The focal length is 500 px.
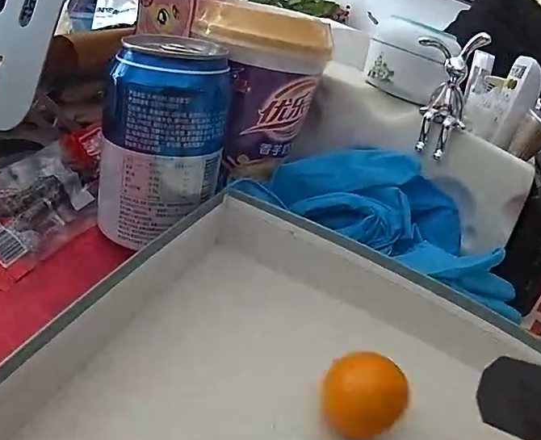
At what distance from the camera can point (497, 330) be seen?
9.46 inches

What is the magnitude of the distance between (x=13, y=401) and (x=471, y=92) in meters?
0.30

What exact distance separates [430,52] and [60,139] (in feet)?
0.77

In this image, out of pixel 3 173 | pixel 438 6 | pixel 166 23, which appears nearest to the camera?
pixel 3 173

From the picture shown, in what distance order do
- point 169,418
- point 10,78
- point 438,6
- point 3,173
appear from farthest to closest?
1. point 438,6
2. point 3,173
3. point 10,78
4. point 169,418

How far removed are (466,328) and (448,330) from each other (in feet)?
0.03

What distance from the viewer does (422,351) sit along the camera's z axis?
0.821 ft

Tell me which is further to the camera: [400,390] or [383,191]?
[383,191]

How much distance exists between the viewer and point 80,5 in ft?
6.63

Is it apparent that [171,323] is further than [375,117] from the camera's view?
No

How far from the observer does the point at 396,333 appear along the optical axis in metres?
0.26

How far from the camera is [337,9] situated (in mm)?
1831

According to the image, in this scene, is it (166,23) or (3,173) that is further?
(166,23)

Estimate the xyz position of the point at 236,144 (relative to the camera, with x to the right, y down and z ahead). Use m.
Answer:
(-0.019, -0.044, 0.287)

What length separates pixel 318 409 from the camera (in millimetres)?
197

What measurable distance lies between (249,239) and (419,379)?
0.12 meters

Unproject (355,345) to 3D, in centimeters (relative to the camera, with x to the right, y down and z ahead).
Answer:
(4.3, 6.1, 24.0)

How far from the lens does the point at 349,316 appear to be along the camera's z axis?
259mm

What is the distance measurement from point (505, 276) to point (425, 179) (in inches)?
3.36

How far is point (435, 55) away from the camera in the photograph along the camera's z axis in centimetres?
27.7

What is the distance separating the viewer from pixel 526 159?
0.29m

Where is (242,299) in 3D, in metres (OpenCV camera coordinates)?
(-0.014, 0.040, 0.249)

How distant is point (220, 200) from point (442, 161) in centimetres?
14.1
